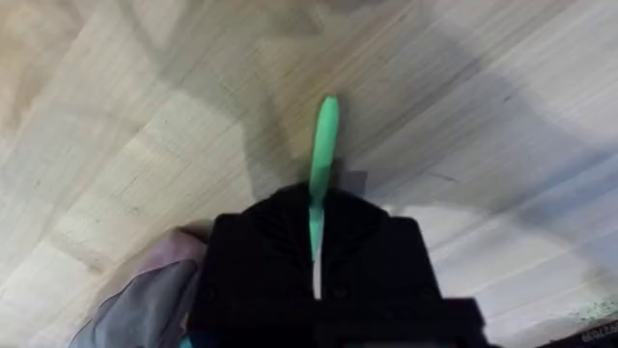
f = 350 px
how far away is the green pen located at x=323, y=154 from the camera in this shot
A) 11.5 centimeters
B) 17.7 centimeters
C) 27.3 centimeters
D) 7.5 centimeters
B) 17.7 centimeters
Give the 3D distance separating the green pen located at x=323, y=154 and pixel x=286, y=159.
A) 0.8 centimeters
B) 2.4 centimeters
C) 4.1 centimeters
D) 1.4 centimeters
B) 2.4 centimeters
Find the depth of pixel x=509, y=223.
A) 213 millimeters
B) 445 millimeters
A) 213 millimeters
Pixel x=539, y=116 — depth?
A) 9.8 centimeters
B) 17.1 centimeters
B) 17.1 centimeters
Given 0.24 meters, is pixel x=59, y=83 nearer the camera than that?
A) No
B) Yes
B) Yes
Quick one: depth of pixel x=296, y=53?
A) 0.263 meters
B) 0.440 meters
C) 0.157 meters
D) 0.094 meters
C) 0.157 meters
